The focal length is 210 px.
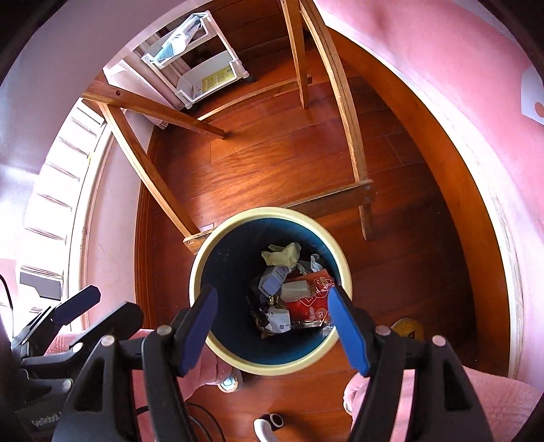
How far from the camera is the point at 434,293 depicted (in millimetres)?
380

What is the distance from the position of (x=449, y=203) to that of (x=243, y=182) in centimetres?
56.2

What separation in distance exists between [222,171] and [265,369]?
2.013 ft

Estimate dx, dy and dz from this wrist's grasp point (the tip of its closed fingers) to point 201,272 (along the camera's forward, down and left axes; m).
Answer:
(0.187, 0.024, 0.115)

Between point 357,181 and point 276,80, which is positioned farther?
point 276,80

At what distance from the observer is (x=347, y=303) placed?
96 mm

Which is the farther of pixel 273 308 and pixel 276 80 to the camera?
pixel 276 80

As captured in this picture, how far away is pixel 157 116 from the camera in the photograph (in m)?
0.373

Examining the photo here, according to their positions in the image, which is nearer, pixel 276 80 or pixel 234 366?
pixel 234 366

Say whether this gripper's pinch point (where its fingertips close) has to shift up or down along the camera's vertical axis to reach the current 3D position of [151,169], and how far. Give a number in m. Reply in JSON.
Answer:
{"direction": "up", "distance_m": 0.166}

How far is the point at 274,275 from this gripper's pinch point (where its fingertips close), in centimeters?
28.1

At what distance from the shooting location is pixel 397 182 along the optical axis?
0.476m

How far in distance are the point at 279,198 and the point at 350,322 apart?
523mm

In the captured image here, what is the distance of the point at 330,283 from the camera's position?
39.2cm

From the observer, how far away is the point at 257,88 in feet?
2.474

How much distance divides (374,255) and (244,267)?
30.5cm

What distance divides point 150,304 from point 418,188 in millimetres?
909

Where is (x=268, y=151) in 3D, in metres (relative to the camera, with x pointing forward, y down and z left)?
(0.636, -0.267, 0.013)

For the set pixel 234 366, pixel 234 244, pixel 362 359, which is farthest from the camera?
pixel 234 244

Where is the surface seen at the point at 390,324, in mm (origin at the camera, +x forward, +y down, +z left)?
(400, 213, -278)

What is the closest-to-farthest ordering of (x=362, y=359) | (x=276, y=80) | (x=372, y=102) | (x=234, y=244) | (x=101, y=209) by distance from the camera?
(x=362, y=359) → (x=234, y=244) → (x=101, y=209) → (x=372, y=102) → (x=276, y=80)

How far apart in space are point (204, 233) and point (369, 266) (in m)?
0.386

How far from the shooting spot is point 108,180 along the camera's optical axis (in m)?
0.538

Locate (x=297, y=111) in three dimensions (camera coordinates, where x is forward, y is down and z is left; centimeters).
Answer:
(64.8, -44.0, -8.7)

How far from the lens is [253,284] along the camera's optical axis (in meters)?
0.436

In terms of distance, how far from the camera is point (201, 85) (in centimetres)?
82.9

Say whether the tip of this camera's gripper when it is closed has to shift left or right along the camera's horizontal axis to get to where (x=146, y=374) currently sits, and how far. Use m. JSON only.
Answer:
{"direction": "left", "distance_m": 0.044}
